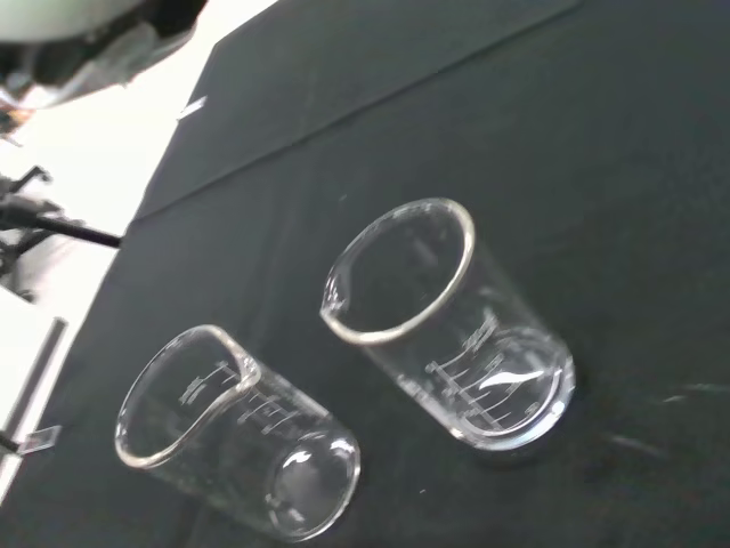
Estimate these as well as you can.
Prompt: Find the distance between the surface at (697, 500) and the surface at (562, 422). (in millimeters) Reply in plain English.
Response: approx 62 mm

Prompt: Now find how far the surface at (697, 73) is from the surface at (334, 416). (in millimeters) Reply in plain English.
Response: Roughly 267 mm.

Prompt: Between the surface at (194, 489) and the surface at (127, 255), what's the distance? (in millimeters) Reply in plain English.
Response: Roughly 430 mm.

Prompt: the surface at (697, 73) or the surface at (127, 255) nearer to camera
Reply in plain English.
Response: the surface at (697, 73)

